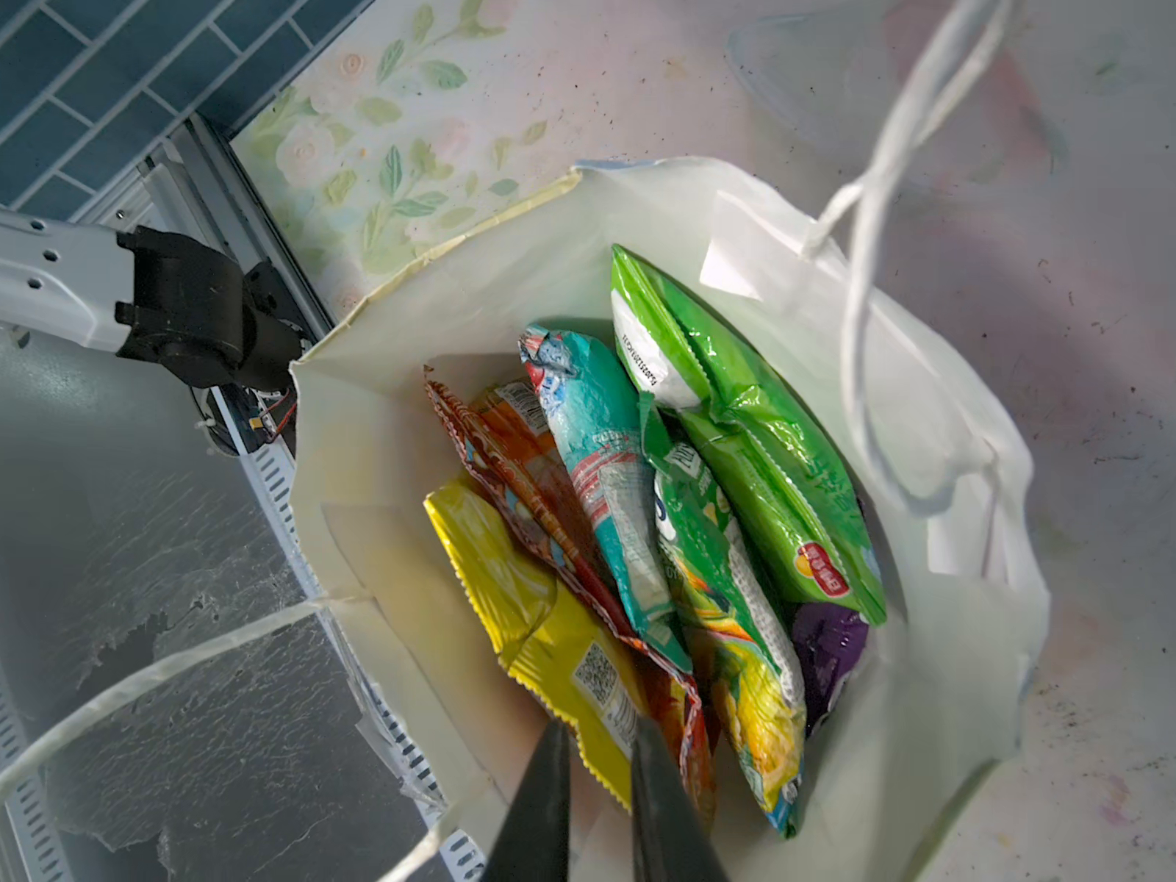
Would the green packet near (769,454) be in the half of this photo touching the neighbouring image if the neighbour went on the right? yes
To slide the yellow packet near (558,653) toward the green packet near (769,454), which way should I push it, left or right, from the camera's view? right
